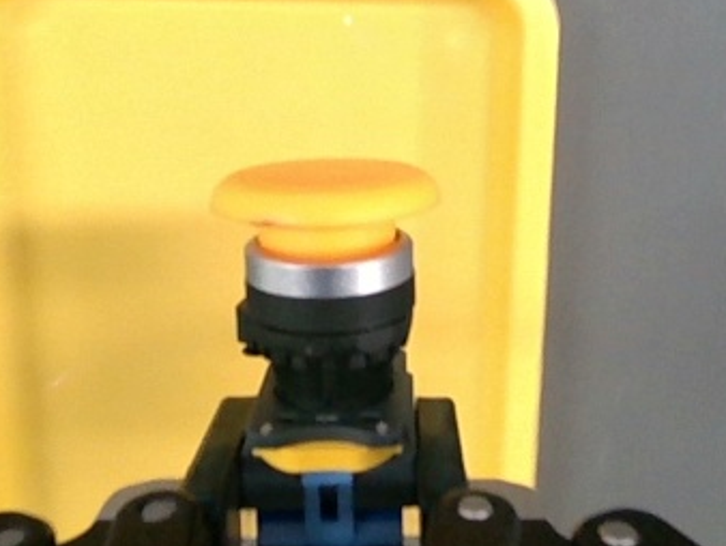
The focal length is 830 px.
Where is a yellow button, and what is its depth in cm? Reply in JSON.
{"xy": [316, 209], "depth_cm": 13.3}
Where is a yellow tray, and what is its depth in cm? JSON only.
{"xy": [93, 76], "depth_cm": 36.7}
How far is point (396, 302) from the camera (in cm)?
13.8
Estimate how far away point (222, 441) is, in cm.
14.2
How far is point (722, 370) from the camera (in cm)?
39.6
